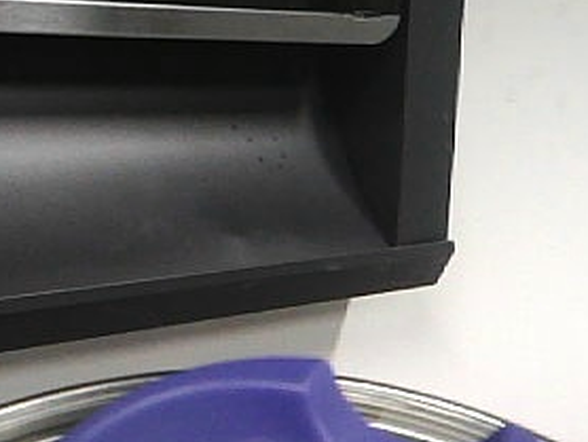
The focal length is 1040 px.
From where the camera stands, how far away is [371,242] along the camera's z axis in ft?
1.607

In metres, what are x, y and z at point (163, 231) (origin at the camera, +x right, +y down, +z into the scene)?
(-0.055, 0.005, 0.442)

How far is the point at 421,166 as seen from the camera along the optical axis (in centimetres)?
48.6

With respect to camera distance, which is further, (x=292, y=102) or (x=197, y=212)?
(x=292, y=102)

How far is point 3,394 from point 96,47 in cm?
15.6

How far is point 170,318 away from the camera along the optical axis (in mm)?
429

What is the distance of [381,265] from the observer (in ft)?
1.583

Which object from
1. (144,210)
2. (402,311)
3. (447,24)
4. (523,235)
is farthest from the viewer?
(523,235)

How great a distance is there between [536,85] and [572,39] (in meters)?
0.041

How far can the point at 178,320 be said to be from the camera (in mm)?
433

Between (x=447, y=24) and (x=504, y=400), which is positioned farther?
(x=504, y=400)

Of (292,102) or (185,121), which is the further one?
(292,102)

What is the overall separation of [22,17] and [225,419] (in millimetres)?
306

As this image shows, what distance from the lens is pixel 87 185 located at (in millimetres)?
433

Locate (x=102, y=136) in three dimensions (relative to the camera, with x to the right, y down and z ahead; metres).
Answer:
(-0.081, -0.036, 0.445)

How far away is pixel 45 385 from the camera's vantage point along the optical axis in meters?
0.471

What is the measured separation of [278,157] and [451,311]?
178mm

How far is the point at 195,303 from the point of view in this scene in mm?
432

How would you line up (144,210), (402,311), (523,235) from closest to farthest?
(144,210), (402,311), (523,235)

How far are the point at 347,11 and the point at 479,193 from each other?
0.169 m

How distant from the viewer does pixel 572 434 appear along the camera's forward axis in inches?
26.87

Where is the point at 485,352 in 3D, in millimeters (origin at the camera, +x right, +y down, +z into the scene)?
(117, 80, 629)

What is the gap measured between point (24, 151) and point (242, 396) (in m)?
0.337
